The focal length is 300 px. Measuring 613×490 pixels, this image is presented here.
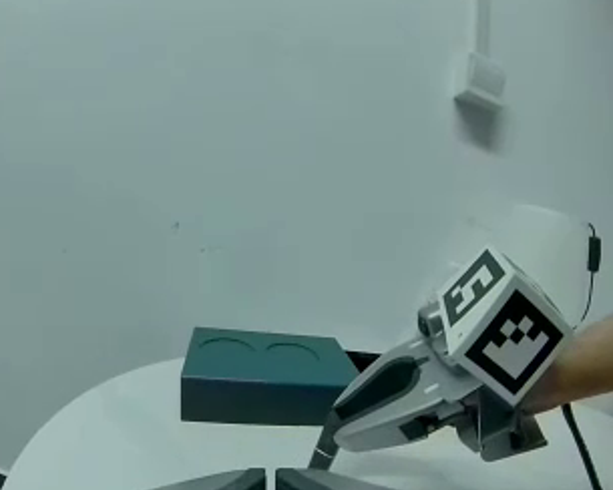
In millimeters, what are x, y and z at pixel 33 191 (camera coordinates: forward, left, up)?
(496, 549, 145)

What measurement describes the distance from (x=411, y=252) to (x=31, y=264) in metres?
0.798

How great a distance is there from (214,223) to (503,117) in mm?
617

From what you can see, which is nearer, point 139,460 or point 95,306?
point 139,460

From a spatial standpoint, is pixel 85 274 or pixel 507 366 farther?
pixel 85 274

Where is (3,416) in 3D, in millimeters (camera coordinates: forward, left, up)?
(524, 884, -444)

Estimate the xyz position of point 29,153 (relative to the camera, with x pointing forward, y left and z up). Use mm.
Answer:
(488, 550, 226)

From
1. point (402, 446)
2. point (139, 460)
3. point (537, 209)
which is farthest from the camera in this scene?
point (537, 209)

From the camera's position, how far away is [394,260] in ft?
1.952

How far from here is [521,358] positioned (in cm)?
16.4

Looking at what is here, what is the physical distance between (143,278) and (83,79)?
16.38 inches

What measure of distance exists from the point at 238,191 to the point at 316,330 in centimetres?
30.8

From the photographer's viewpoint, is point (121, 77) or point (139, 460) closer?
point (139, 460)

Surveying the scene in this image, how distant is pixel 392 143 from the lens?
0.570 meters

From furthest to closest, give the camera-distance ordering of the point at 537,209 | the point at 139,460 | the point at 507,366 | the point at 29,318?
1. the point at 29,318
2. the point at 537,209
3. the point at 139,460
4. the point at 507,366

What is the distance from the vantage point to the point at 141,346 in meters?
0.554

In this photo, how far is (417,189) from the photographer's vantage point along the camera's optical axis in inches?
23.05

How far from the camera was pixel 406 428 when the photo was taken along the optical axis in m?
0.194

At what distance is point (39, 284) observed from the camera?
1.686 ft

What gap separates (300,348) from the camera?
44.8cm

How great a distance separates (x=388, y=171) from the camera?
576 mm

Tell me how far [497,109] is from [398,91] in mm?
195

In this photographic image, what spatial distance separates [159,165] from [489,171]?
634 millimetres
